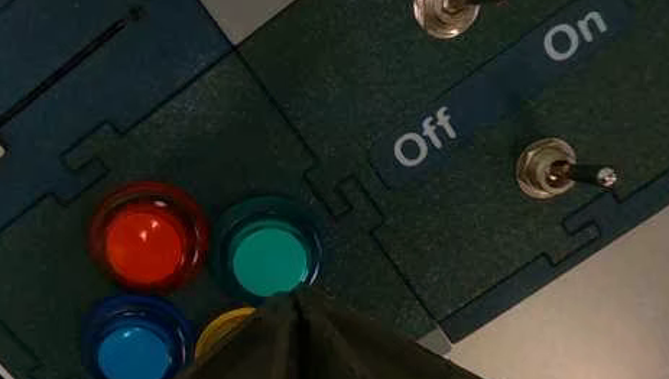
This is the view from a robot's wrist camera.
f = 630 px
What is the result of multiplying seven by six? Forty-two
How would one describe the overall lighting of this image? Rather dim
Can you tell how far the toggle switches at pixel x=455, y=2 is from the camera? Roughly is fine. 159 millimetres.
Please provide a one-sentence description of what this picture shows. The picture shows a close view of a dark panel of interlocking pieces fitted with colourful round buttons and metal toggle switches, with a dark gripper at the bottom edge.
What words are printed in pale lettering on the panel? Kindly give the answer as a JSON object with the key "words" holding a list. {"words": ["Off", "On"]}
How much is the distance from the point at x=575, y=94 to the green button at pixel x=273, y=258? Roughly is fine. 91 millimetres.
When you look at this picture and think about how far things are from the camera, which would you say is nearer, the green button at pixel x=273, y=258 or the point at x=668, y=340? The green button at pixel x=273, y=258.
